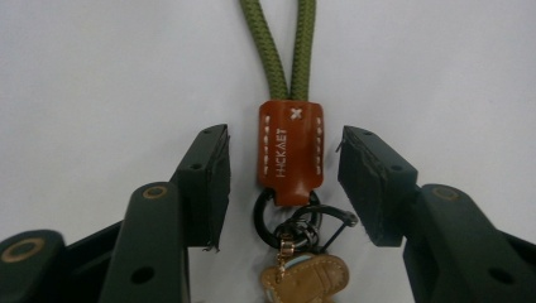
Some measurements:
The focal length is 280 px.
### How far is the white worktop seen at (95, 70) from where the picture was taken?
From the viewpoint of this photo, the white worktop seen at (95, 70) is 10.0 cm away.

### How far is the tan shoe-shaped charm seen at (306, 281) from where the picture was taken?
From the viewpoint of this photo, the tan shoe-shaped charm seen at (306, 281) is 11.2 cm away.

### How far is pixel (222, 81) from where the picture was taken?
From the viewpoint of this photo, pixel (222, 81) is 10.9 cm away.

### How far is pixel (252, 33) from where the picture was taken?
From the viewpoint of this photo, pixel (252, 33) is 10.6 cm away.

